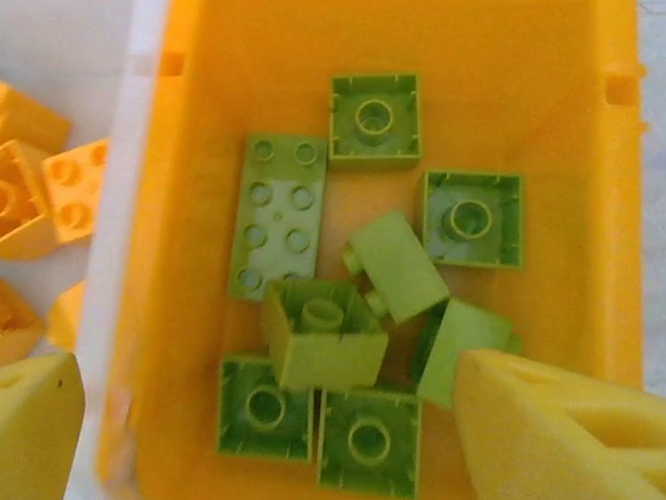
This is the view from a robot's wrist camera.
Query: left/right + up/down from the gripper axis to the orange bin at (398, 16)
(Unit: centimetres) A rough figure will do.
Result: right by 4 cm / up by 5 cm
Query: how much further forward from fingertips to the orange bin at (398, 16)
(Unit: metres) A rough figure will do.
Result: 0.09 m
